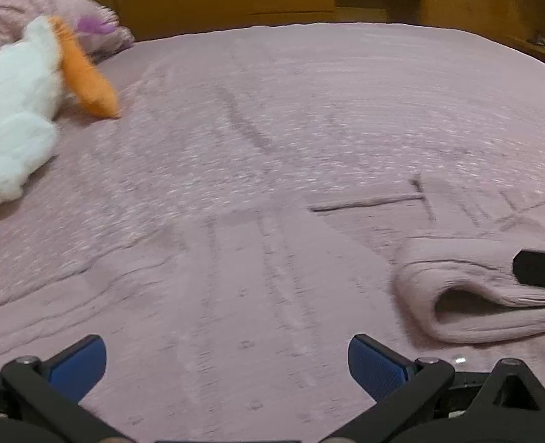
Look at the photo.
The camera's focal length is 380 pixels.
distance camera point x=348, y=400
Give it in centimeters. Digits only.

20.8

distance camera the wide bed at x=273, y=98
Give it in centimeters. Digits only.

63.7

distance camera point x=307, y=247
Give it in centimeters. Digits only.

32.8

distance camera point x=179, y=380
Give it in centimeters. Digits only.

22.2

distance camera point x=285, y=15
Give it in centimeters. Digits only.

207.7

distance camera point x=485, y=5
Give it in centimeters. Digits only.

190.5

